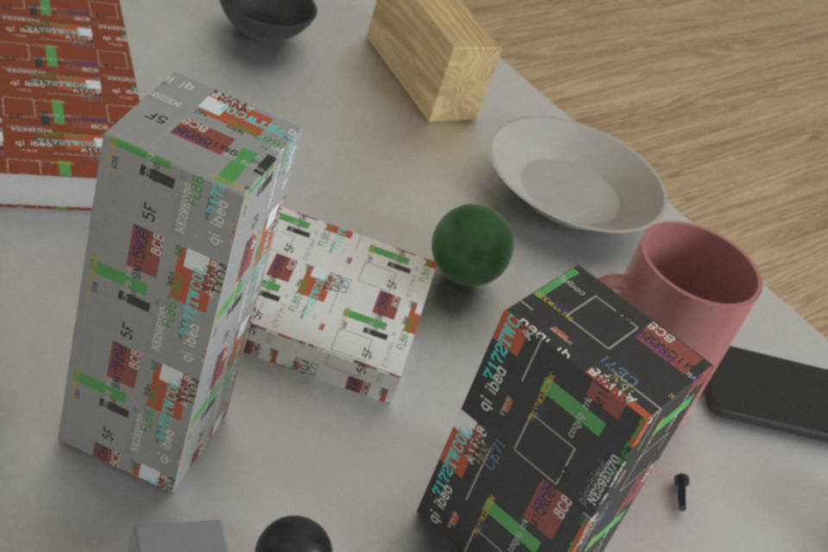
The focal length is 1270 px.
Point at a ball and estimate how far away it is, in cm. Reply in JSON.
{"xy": [473, 245], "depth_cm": 84.5}
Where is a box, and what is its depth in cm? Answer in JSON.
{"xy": [561, 423], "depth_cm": 62.2}
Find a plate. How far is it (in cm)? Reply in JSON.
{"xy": [577, 174], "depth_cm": 102.6}
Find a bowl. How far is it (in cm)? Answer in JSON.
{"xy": [270, 17], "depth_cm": 108.0}
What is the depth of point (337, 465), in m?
0.728
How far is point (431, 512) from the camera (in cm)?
70.9
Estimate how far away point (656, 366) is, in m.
0.619
